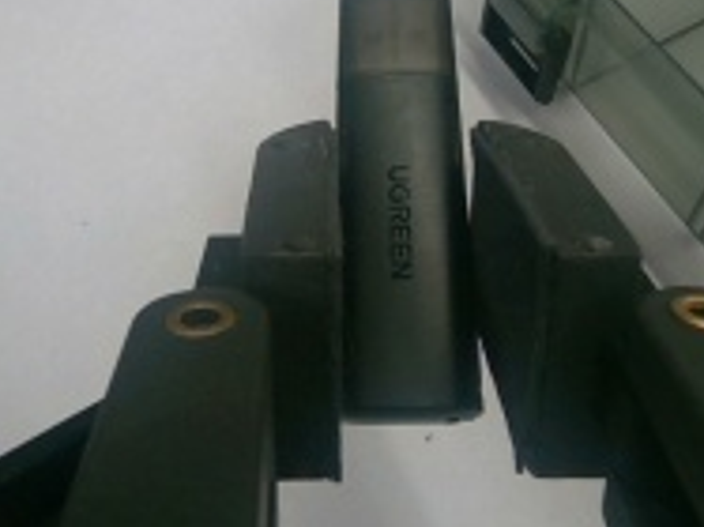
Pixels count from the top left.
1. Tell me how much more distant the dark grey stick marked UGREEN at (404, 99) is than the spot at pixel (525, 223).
0.031 meters
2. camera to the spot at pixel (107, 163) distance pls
0.208 meters
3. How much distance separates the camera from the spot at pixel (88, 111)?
0.215 meters
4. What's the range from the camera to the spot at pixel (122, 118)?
0.213 meters
